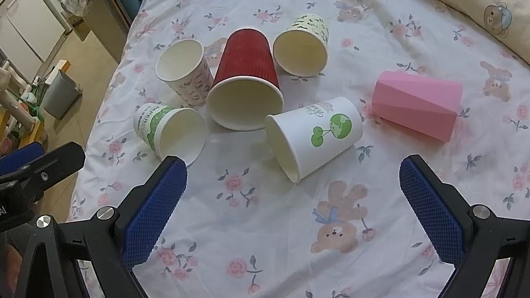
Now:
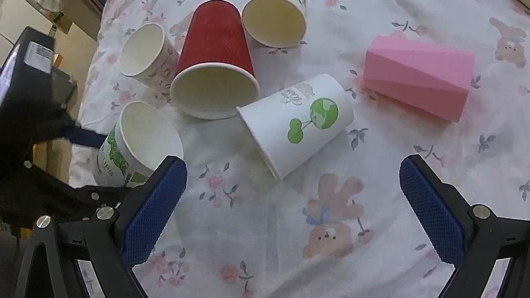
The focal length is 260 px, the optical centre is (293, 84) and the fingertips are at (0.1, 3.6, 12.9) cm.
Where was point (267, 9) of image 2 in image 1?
[295, 42]
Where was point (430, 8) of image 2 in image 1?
[430, 51]
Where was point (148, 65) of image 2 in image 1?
[187, 73]
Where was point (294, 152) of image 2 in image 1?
[315, 154]
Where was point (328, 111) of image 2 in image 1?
[344, 124]
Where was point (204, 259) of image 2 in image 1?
[213, 254]
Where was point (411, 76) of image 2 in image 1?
[412, 102]
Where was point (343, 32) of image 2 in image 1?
[355, 68]
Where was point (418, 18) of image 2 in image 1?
[418, 60]
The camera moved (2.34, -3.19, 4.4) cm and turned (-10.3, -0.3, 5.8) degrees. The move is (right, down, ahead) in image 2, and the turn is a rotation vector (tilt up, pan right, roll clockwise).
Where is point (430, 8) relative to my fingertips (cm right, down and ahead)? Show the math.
Match in image 1: (430, 51)
Lens distortion: too large to triangulate
Depth by eye ≈ 26.4 cm
Right of the camera ≈ 16.1 cm
Down from the camera ≈ -8.9 cm
Offset = (right, down, depth) − fingertips = (16.1, -8.9, 26.4) − (0.1, 3.6, 12.9) = (16.0, -12.5, 13.5) cm
Between the fingers? no
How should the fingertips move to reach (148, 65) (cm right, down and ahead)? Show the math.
Match in image 1: (187, 73)
Lens distortion: too large to triangulate
Depth by eye ≈ 24.6 cm
Right of the camera ≈ -15.4 cm
Down from the camera ≈ -2.1 cm
Offset = (right, down, depth) − fingertips = (-15.4, -2.1, 24.6) − (0.1, 3.6, 12.9) = (-15.5, -5.7, 11.7) cm
Between the fingers? no
